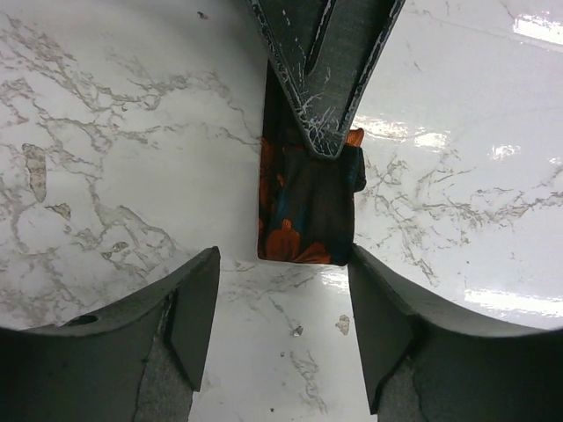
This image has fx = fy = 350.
Question: Tell me: the surface at column 529, row 390 or the surface at column 127, row 220, which is nearer the camera?
(a) the surface at column 529, row 390 (b) the surface at column 127, row 220
Answer: a

Question: Estimate the distance between the camera and the surface at column 79, row 54.
(a) 0.16 meters (b) 0.41 meters (c) 0.26 meters
Answer: a

Question: For this image, determine the depth of the surface at column 339, row 244.
(a) 0.15 meters (b) 0.30 meters
Answer: a

